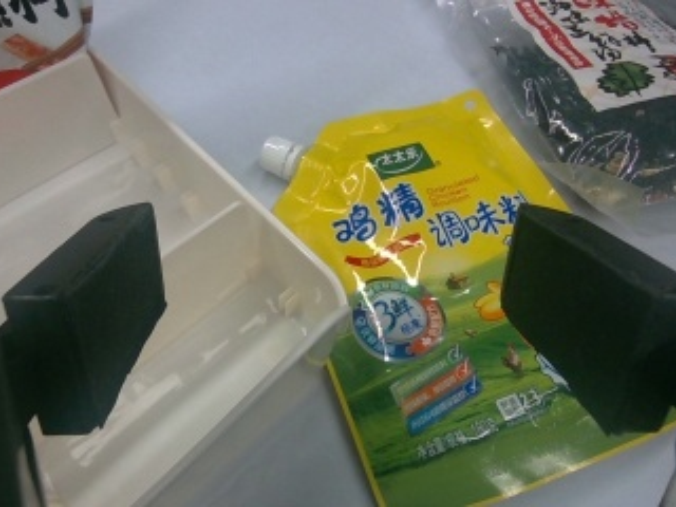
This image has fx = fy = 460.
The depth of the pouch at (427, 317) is 20.6 cm.
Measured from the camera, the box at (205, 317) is 21.0 cm away.
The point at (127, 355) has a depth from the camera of 8.4 cm.
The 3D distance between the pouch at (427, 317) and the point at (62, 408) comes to 15.8 cm.
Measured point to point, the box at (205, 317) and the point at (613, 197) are 21.7 cm apart.
